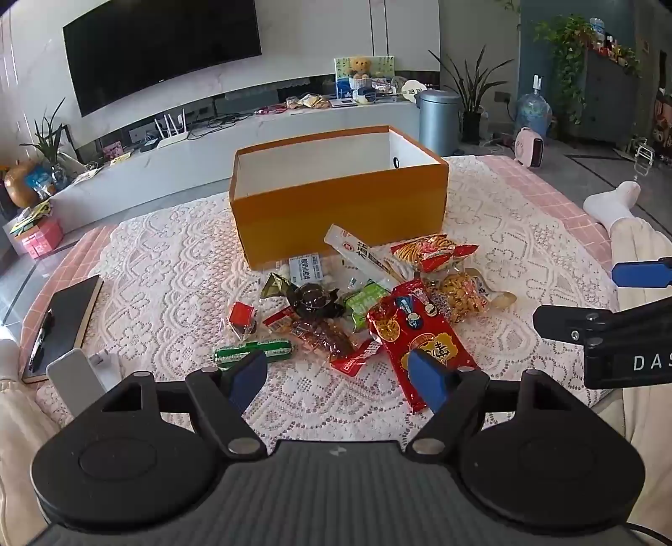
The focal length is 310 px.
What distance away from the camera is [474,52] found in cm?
163.3

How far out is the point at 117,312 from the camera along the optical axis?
0.383 meters

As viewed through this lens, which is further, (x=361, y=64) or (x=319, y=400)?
(x=361, y=64)

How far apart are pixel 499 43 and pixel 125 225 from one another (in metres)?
2.547

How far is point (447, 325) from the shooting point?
30.1 cm

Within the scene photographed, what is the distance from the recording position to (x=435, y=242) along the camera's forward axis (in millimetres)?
366

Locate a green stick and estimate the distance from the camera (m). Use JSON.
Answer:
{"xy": [277, 350], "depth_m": 0.305}

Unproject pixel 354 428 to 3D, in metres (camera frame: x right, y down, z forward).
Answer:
(0.015, 0.131, 0.260)

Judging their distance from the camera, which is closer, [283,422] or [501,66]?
[283,422]

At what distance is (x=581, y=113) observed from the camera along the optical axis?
175.0cm

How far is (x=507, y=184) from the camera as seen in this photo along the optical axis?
0.586m

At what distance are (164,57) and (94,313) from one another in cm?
164.9

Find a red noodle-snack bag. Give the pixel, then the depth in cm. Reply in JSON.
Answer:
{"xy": [433, 250], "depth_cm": 35.8}

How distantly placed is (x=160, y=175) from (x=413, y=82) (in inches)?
63.30

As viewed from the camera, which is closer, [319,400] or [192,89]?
[319,400]

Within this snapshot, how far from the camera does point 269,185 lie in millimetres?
554

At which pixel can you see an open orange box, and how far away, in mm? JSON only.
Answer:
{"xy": [340, 210], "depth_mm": 392}

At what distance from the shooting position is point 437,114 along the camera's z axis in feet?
4.919

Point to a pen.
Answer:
(40, 337)

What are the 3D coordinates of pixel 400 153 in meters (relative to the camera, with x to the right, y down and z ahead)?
(0.113, -0.235, 0.533)

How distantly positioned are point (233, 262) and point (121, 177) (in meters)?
1.634

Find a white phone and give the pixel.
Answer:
(76, 382)

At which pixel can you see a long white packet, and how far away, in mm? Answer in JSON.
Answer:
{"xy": [361, 256], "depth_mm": 324}
